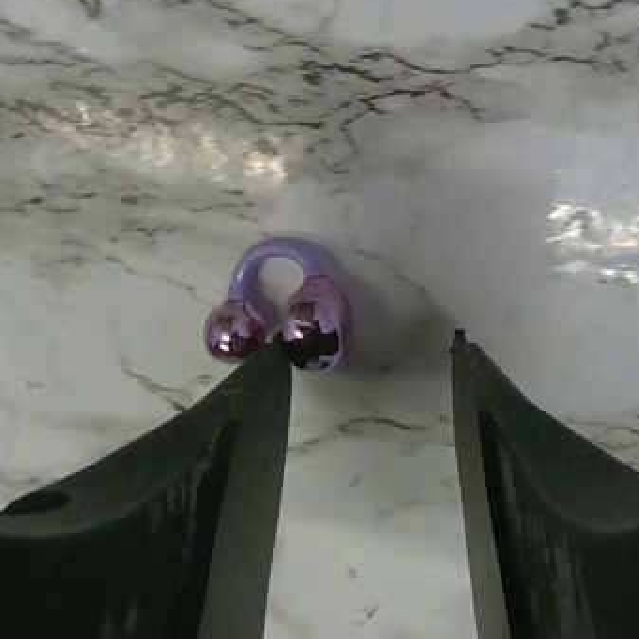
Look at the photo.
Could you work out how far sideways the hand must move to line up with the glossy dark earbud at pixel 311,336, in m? 0.011 metres left, more or less.
